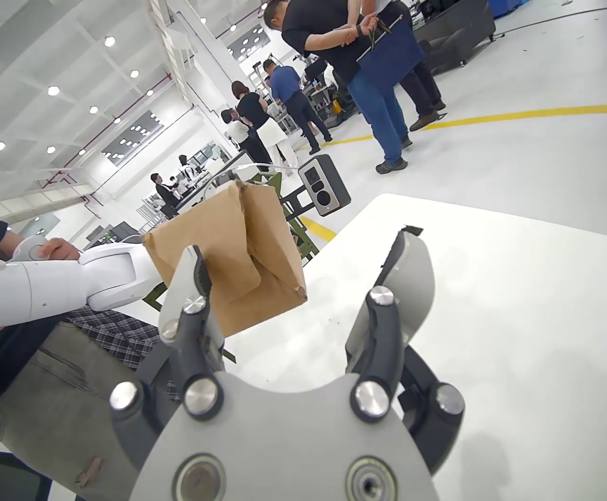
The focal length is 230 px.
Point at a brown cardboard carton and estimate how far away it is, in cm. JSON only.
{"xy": [241, 232], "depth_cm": 12.8}
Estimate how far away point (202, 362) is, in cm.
6.5
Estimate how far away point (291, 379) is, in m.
0.42
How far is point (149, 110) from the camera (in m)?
4.99
